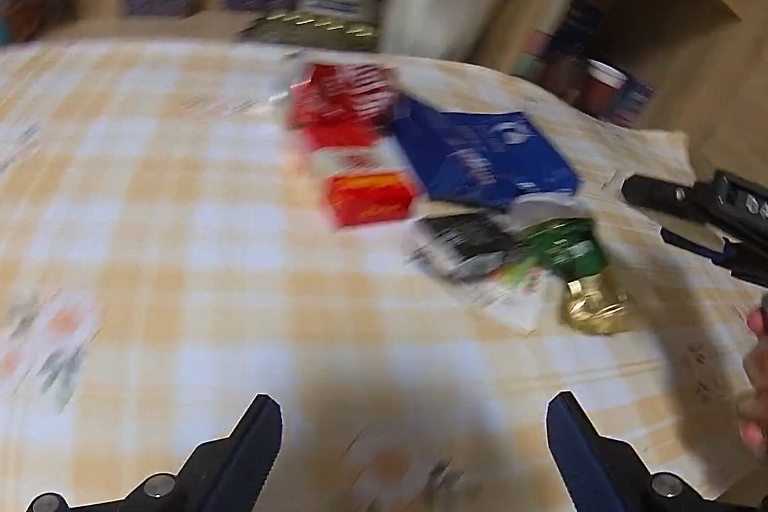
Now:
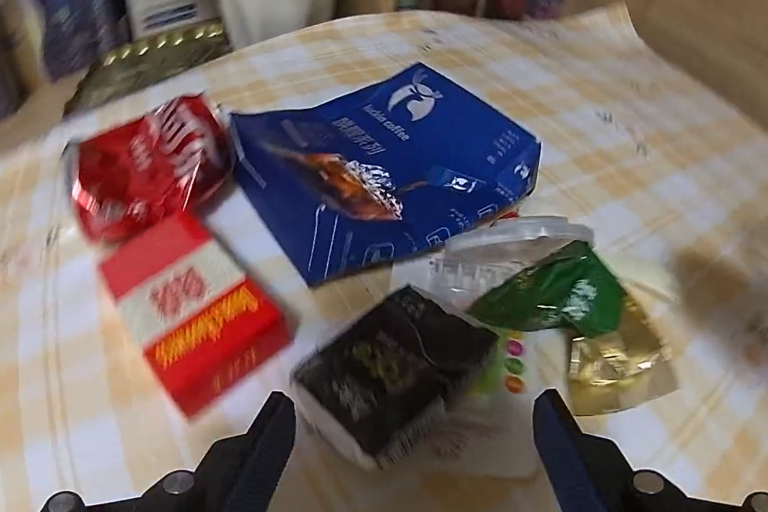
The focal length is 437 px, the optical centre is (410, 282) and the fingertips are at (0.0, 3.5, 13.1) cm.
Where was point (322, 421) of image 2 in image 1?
[433, 246]
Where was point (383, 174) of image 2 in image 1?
[488, 162]
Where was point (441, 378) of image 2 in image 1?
[501, 247]
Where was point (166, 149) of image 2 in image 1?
[354, 90]
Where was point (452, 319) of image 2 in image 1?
[505, 234]
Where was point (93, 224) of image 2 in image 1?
[302, 106]
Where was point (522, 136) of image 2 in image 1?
[574, 175]
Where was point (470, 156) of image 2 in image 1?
[538, 175]
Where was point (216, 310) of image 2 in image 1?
[376, 178]
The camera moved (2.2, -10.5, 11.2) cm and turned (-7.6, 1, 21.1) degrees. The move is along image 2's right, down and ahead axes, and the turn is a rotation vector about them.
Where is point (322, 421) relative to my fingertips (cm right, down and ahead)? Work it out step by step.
Match in image 1: (433, 246)
Lens distortion: small
Corrected for the turn = (433, 246) rotated by (7.6, -1, -21.1) degrees = (400, 183)
Shift in y = 183 - 421 = -238 px
Pixels from centre = 183 - 282 = -99 px
Depth = (focal length * move down - pixels from centre * move ahead) / shift = (437 * (-10.5) - (-99) * 11.2) / (-238) = (-4588.5 - (-1108.8)) / (-238) = -3479.7 / (-238) = 14.6 cm
Right of the camera ~ -3.1 cm
Down from the camera ~ 4.9 cm
Offset = (right, down, depth) - fingertips = (-3.1, 4.9, 14.6) - (0.0, 3.5, 13.1) = (-3.1, 1.4, 1.5) cm
Would the fingertips close on that exact spot? maybe
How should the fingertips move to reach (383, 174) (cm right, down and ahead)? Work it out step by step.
Match in image 1: (488, 162)
Lens distortion: small
Corrected for the turn = (488, 162) rotated by (7.6, -1, -21.1) degrees = (422, 78)
Shift in y = 78 - 174 = -96 px
Pixels from centre = 78 - 282 = -204 px
Depth = (focal length * move down - pixels from centre * move ahead) / shift = (437 * (-10.5) - (-204) * 11.2) / (-96) = (-4588.5 - (-2284.8)) / (-96) = -2303.7 / (-96) = 24.0 cm
Right of the camera = (x - centre x) * depth / focal length = (383 - 410) * 24.0 / 437 = -1.5 cm
Down from the camera = (y - centre y) * depth / focal length = (174 - 282) * 24.0 / 437 = -5.9 cm
Offset = (right, down, depth) - fingertips = (-1.5, -5.9, 24.0) - (0.0, 3.5, 13.1) = (-1.5, -9.4, 10.9) cm
Would the fingertips close on that exact spot? no
